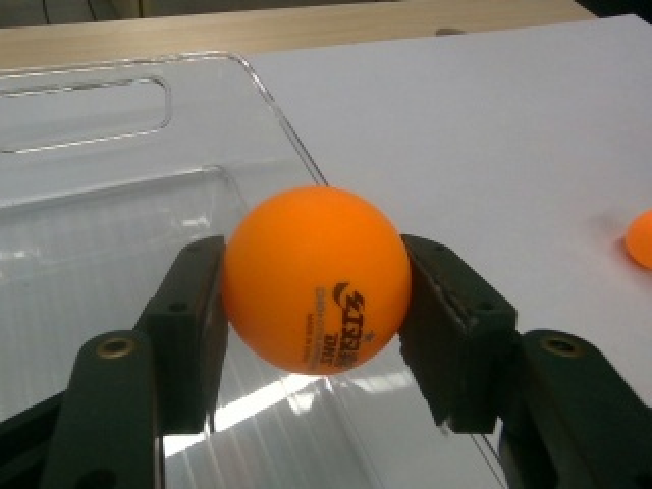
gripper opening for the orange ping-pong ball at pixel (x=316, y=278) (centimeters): 3
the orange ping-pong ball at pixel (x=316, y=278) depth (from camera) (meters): 0.07
